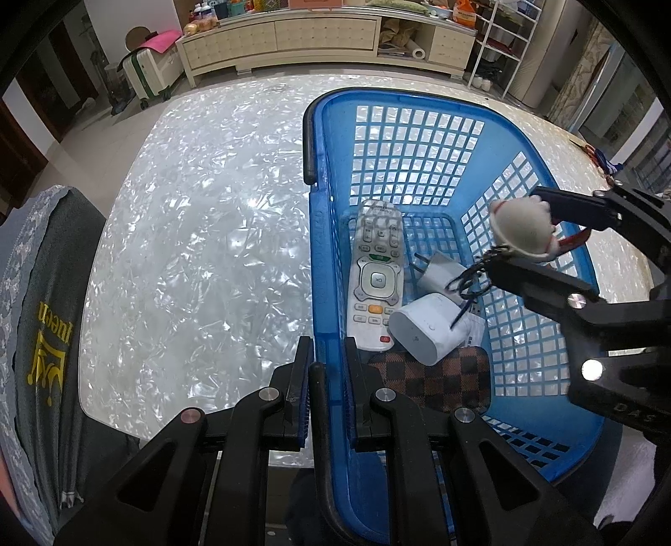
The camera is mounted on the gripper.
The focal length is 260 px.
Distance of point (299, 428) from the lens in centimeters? 6.6 cm
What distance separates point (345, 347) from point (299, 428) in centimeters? 4.1 cm
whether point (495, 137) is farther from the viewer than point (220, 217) no
